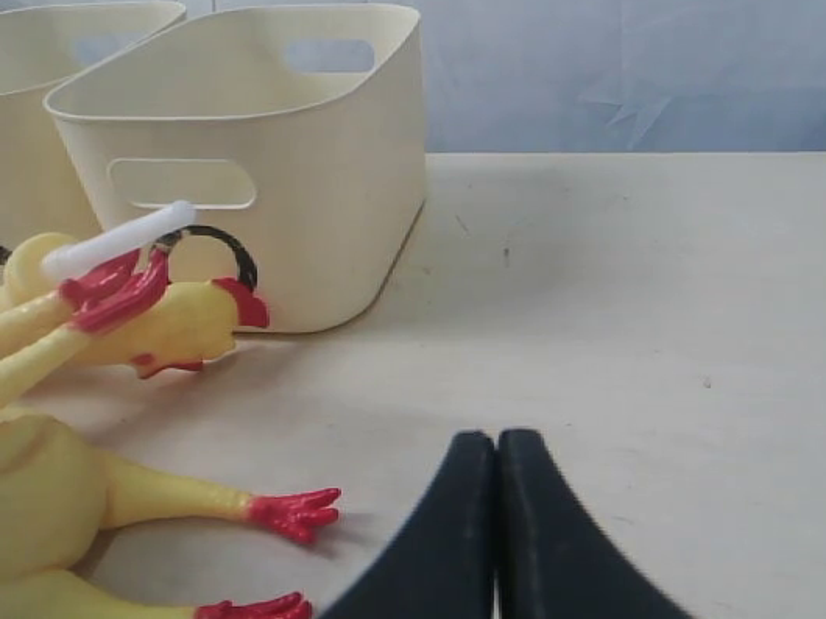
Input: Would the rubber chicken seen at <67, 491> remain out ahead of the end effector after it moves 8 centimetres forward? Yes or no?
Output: yes
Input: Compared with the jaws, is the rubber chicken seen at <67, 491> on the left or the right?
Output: left
